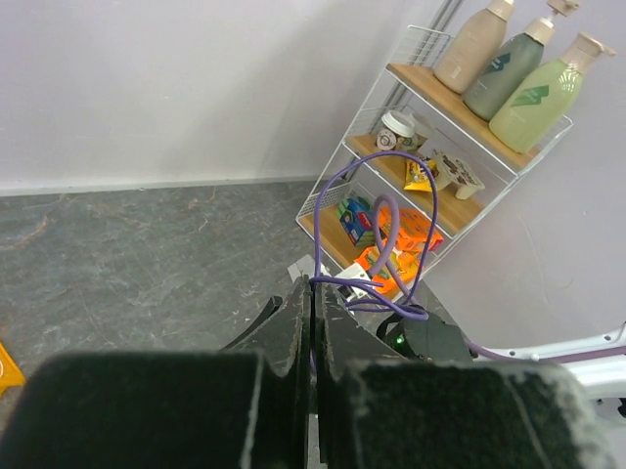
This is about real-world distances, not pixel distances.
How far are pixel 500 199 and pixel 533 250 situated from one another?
0.420 feet

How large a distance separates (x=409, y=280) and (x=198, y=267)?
0.47m

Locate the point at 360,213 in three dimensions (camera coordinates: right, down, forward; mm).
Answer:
(100, -53, 928)

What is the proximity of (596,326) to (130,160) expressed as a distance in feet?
3.23

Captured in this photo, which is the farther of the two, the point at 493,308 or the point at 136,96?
the point at 493,308

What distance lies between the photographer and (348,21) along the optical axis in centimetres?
78.8

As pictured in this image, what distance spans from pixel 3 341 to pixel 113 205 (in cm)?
30.3

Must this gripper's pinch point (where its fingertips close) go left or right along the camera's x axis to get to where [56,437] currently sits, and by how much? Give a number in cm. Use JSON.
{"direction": "left", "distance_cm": 1.8}

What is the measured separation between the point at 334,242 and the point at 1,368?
64.2cm

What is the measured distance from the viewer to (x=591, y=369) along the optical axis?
0.36 m

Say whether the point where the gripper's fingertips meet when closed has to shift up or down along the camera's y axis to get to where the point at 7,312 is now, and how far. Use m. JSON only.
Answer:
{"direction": "down", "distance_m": 0.089}

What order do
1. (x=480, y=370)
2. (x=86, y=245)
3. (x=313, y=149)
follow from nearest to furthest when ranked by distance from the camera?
(x=480, y=370) < (x=86, y=245) < (x=313, y=149)

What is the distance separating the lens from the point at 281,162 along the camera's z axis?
1008 millimetres

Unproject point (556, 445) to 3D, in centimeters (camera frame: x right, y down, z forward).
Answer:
(1.8, 1.6, 2.9)

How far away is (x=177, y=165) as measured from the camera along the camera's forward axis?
837 millimetres

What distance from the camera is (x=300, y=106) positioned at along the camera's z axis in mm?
898

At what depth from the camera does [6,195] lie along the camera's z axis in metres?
0.65

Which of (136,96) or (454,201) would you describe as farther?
(454,201)

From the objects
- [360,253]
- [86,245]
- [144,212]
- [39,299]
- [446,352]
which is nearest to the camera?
[446,352]

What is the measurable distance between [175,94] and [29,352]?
482 millimetres

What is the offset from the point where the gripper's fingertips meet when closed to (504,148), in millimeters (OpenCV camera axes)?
(306, -163, 476)

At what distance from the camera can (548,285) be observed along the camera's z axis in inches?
31.57

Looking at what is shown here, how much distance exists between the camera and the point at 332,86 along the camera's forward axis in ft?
2.95

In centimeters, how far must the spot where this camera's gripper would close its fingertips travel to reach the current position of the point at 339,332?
6.0

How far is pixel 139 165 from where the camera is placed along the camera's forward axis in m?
0.78

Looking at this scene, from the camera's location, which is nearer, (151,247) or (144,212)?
(151,247)

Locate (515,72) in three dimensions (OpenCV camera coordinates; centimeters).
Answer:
(32.8, -27.1, 63.2)
